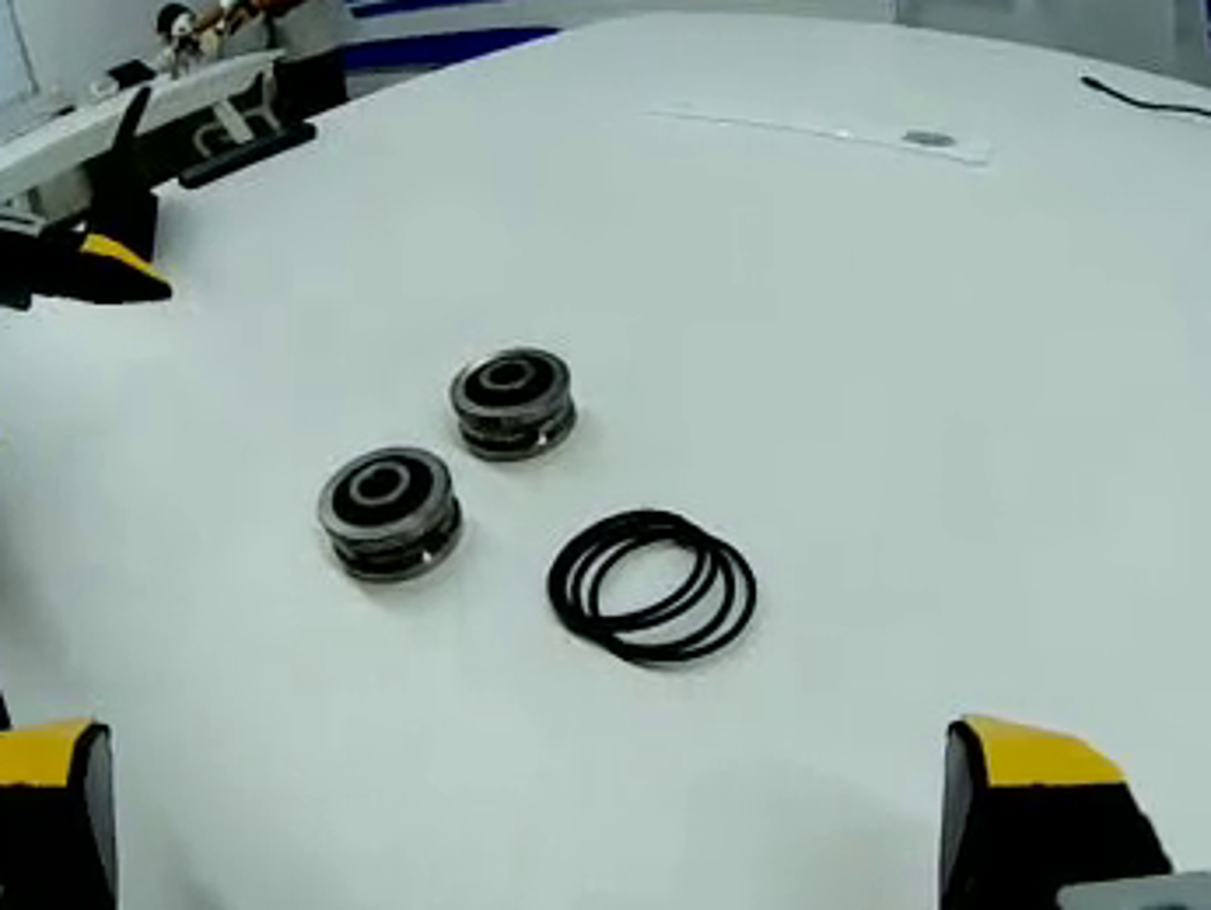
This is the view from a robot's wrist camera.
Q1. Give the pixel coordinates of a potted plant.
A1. potted plant not found

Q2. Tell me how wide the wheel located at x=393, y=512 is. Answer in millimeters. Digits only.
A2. 38

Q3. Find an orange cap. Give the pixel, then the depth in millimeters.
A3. no orange cap in this image

